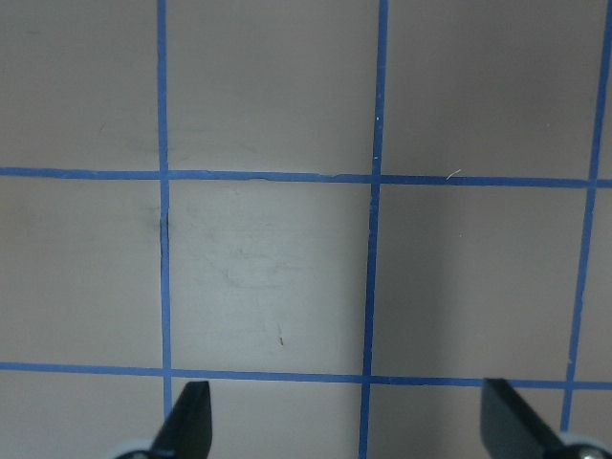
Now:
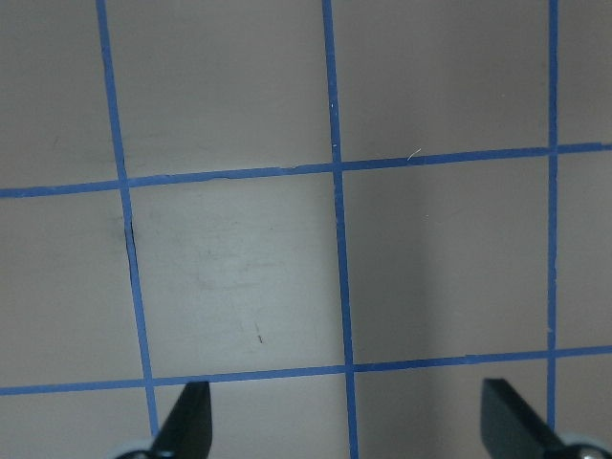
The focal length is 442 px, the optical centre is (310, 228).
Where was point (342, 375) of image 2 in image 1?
[358, 385]
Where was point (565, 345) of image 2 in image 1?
[584, 378]
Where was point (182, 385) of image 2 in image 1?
[199, 379]
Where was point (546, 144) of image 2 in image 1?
[586, 177]
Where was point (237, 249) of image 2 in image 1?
[268, 250]
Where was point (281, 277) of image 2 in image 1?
[309, 282]
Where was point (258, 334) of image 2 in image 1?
[280, 336]
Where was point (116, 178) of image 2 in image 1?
[157, 169]
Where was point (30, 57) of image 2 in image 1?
[86, 42]
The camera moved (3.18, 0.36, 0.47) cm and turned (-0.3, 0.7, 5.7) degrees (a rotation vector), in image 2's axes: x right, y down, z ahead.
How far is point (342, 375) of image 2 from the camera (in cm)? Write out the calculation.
Match in image 1: (358, 385)
Lens distortion: small
With the camera's turn undone = (358, 385) rotated by (0.3, -0.7, -5.7) degrees = (368, 377)
Disparity in x = 368 - 342 = 26 px
Pixels from centre = 368 - 310 = 58 px
Depth = (focal length * move right - pixels from centre * move ahead) / disparity = (442 * 3.18 - 58 * 0.47) / 26 = (1405.56 - 27.26) / 26 = 1378.3 / 26 = 53.0 cm
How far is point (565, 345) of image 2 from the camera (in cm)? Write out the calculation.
Match in image 1: (584, 378)
Lens distortion: small
With the camera's turn undone = (584, 378) rotated by (0.3, -0.7, -5.7) degrees = (589, 347)
Disparity in x = 589 - 565 = 24 px
Pixels from centre = 589 - 310 = 279 px
Depth = (focal length * move right - pixels from centre * move ahead) / disparity = (442 * 3.18 - 279 * 0.47) / 24 = (1405.56 - 131.13) / 24 = 1274.43 / 24 = 53.1 cm
